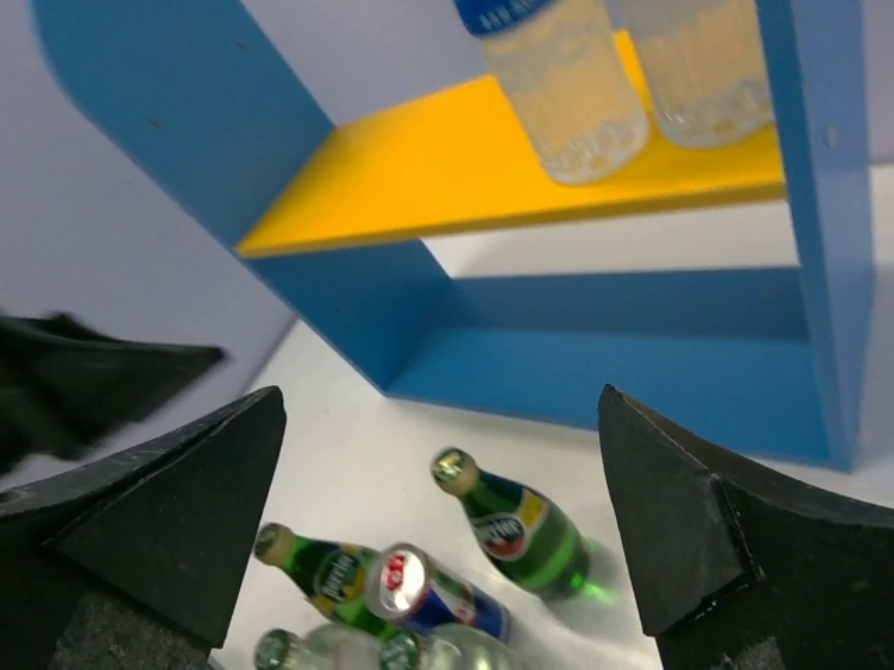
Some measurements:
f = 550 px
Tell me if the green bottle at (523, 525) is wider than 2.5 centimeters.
yes
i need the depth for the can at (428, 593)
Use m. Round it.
0.37 meters
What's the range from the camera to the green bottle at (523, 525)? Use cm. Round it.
38 centimeters
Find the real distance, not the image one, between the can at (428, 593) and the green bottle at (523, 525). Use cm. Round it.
8 centimeters
